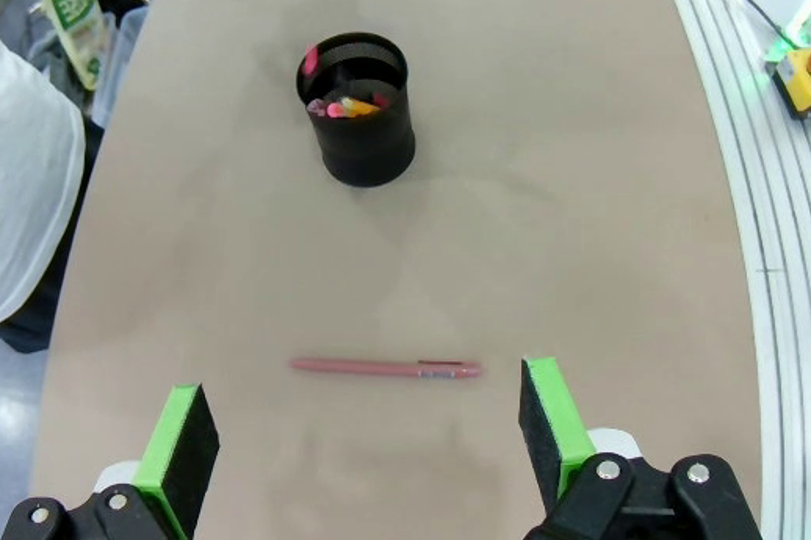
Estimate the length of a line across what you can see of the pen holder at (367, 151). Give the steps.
Real size ≈ 12.5 cm
Opposite edges: (347, 33), (363, 186)
Apparent size = √((363 - 347)² + (186 - 33)²) = 154 px
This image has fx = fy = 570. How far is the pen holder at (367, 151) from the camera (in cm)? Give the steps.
Distance from the camera = focal length · real size / apparent size = 570 · 12.5 / 154 = 46.3 cm
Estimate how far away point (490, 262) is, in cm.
43.6
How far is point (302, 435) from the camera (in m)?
0.403
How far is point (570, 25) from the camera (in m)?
0.519
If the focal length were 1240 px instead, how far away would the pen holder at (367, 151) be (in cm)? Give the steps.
Distance from the camera = focal length · real size / apparent size = 1240 · 12.5 / 154 = 100.6 cm
